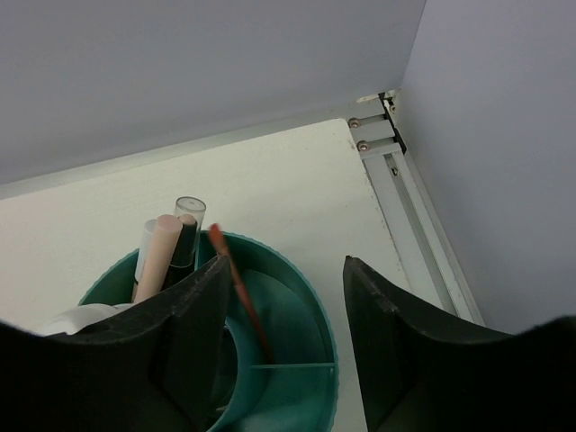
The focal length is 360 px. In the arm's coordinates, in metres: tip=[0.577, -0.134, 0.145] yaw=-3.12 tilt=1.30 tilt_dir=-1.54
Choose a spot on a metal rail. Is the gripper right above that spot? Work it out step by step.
Metal rail: at (405, 198)
Where the gripper would land: (296, 318)
Error right in the image ≈ 0.101 m
Error up in the image ≈ 0.110 m
Image right, in the arm's axes = (cos(yaw), sin(yaw)) = (cos(-3.12), sin(-3.12)) = (-1.000, -0.022)
Image up, in the arm's axes = (-sin(yaw), cos(yaw)) = (0.022, -1.000)
Move = error right × image right + error up × image up = 0.101 × (-1.000, -0.022) + 0.110 × (0.022, -1.000) = (-0.099, -0.112) m
New position = tip + move = (0.577, -0.134) + (-0.099, -0.112) = (0.478, -0.246) m
Length of the move = √((-0.099)² + (-0.112)²) = 0.149 m
Lined up (within 0.02 m)? 0.149 ≥ 0.02, so no
